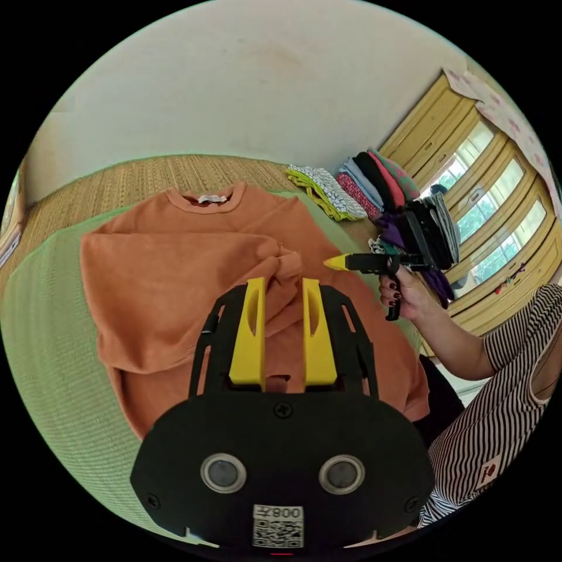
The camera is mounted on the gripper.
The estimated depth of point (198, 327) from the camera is 19.0cm.
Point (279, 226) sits 40.8cm from the camera.
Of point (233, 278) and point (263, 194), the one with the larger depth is point (263, 194).
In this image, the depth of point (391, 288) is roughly 24.4cm.
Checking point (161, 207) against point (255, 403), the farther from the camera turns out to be point (161, 207).
